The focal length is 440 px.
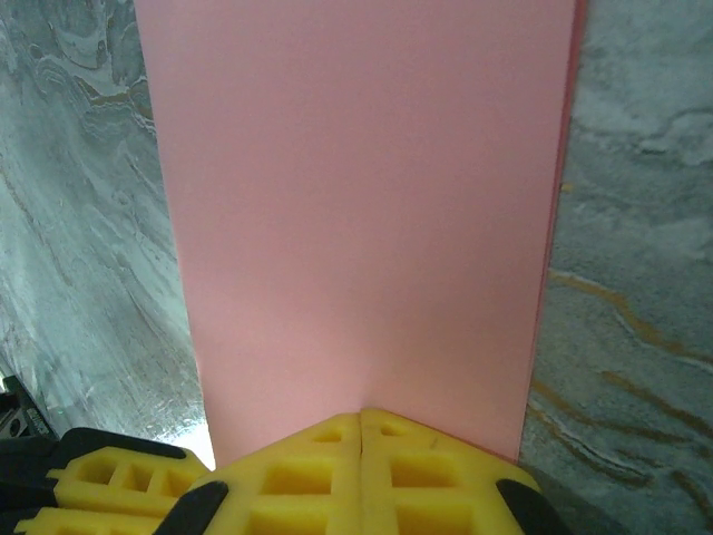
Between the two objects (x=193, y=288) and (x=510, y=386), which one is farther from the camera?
(x=193, y=288)

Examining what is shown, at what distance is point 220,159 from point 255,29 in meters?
0.03

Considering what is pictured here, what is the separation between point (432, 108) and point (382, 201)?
18 mm

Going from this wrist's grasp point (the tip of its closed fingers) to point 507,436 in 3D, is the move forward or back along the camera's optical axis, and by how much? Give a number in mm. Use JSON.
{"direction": "back", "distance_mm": 22}

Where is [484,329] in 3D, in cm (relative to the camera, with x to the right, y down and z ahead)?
(2.0, 1.0, 6.9)

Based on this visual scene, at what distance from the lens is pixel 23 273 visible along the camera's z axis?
0.959 feet

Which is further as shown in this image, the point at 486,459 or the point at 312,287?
the point at 312,287

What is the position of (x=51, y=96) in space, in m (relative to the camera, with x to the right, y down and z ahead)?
(-0.125, -0.070, 0.176)

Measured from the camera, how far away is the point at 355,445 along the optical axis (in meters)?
0.07

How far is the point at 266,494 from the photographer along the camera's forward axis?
0.06 metres

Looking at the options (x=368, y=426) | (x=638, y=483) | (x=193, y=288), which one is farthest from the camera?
(x=193, y=288)

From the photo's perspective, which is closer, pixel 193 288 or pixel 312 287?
pixel 312 287

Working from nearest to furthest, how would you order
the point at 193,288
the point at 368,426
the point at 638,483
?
1. the point at 638,483
2. the point at 368,426
3. the point at 193,288

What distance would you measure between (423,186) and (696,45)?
3.7 centimetres

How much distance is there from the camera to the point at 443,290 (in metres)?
0.07

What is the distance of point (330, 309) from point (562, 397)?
4.7cm

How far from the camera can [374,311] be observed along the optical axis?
0.08 meters

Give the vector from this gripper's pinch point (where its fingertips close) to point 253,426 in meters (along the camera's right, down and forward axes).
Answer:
(-0.032, 0.011, 0.035)

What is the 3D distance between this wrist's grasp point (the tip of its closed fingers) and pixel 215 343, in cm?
5.9

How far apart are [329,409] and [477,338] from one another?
46mm

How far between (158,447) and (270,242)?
0.10m

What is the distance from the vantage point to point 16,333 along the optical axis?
1.213ft

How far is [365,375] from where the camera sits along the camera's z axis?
0.09 metres

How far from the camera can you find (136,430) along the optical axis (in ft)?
0.68

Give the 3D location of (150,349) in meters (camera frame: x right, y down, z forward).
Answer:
(-0.081, 0.032, 0.169)

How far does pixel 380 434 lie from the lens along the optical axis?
79 mm

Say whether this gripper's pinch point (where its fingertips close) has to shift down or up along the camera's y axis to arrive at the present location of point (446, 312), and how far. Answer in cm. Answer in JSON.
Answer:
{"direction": "up", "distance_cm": 2.8}
